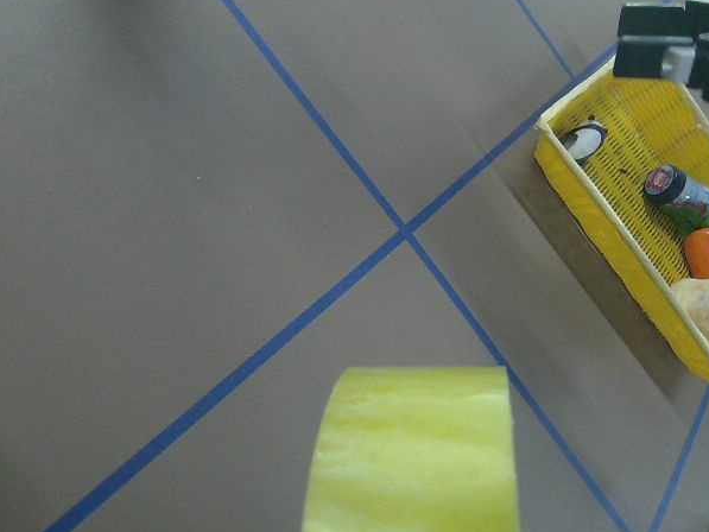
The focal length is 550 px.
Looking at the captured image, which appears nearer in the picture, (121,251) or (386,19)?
(121,251)

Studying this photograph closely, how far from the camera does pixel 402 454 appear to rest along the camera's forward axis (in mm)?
125

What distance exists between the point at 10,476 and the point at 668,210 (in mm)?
750

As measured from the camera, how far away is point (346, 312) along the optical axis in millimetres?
453

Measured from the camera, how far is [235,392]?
0.389 m

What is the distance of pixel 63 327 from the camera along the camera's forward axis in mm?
348

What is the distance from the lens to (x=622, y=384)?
600mm

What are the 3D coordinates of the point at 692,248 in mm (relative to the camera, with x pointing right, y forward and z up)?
(437, 708, 22)

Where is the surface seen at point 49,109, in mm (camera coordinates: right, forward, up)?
(-211, 383, 108)

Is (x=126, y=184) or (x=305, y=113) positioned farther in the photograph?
(x=305, y=113)

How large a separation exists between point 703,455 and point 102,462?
2.117ft

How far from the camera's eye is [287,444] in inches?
15.60

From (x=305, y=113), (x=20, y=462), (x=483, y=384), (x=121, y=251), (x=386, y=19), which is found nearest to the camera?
(x=483, y=384)

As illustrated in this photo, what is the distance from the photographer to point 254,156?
0.453 m

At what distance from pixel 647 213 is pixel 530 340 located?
0.977 feet

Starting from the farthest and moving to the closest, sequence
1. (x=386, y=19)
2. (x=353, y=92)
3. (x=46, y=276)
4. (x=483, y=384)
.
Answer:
(x=386, y=19)
(x=353, y=92)
(x=46, y=276)
(x=483, y=384)

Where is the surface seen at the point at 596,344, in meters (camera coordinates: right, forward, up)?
(0.263, 0.596, -0.086)

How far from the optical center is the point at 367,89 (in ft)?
1.762

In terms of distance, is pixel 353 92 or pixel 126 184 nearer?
pixel 126 184

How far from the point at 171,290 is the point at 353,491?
299 mm

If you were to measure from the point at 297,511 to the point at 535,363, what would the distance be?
27.9cm

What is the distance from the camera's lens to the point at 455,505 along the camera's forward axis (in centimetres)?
11.5

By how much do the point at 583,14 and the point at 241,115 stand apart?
1.921 ft
